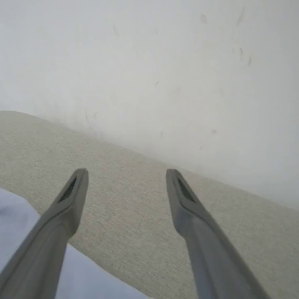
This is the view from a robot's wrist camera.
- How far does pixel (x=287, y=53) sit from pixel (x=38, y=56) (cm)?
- Between pixel (x=38, y=56) and pixel (x=287, y=53), the distance is 68.8 cm.
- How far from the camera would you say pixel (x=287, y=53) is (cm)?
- Pixel (x=287, y=53) has a depth from the camera of 35.7 cm.
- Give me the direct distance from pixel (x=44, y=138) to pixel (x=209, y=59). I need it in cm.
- A string stretched from pixel (x=44, y=138) to pixel (x=209, y=59) would measure 37.6 cm.
